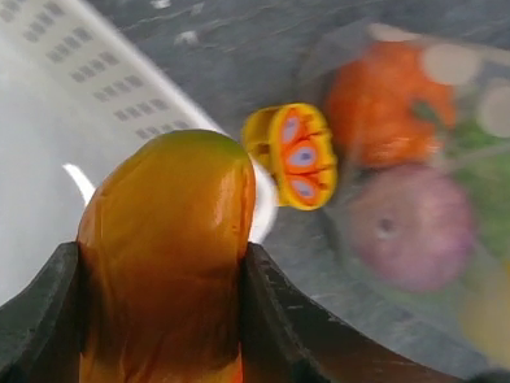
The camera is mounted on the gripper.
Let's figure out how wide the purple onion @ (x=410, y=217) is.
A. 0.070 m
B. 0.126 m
A. 0.070 m
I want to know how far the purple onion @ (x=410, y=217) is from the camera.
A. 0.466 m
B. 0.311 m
B. 0.311 m
